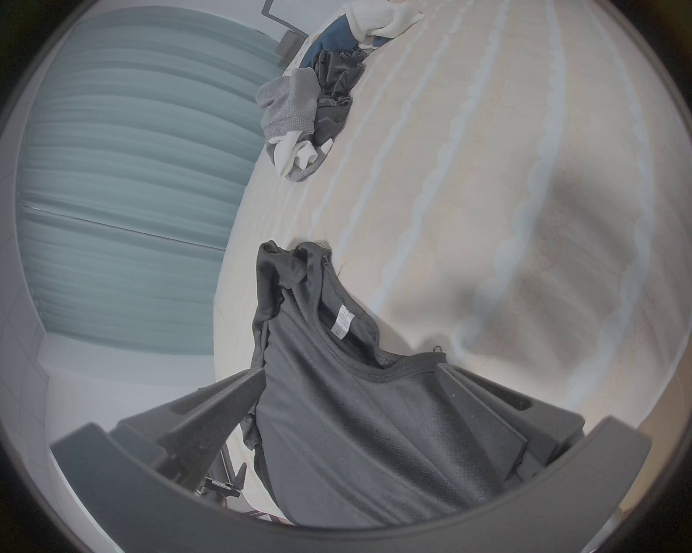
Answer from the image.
* **3D distance between the spot at pixel (332, 187) and the spot at pixel (472, 211):** 19 centimeters
* **depth at the spot at pixel (266, 419):** 29 centimeters
* **the spot at pixel (427, 147) depth (from camera):** 14 centimeters
